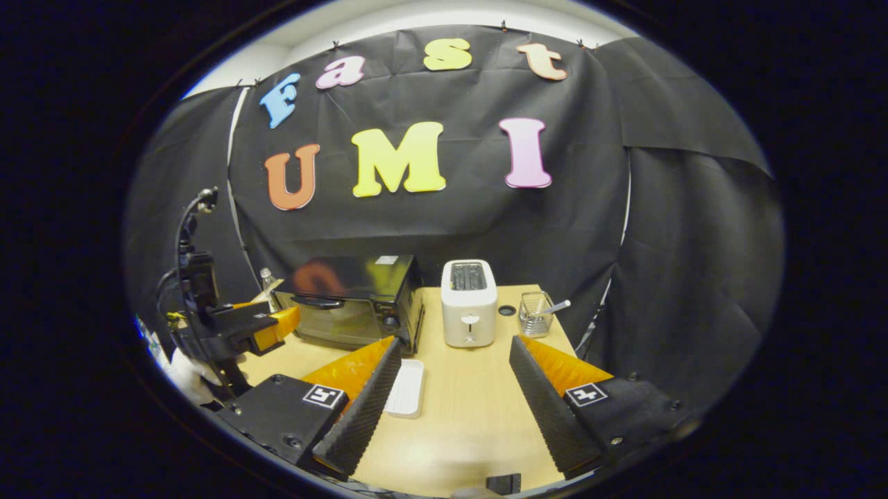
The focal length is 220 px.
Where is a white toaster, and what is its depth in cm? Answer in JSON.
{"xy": [467, 278], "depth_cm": 53.6}
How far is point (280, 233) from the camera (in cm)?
86.8
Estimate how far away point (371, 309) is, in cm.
40.8
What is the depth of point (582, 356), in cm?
105.2
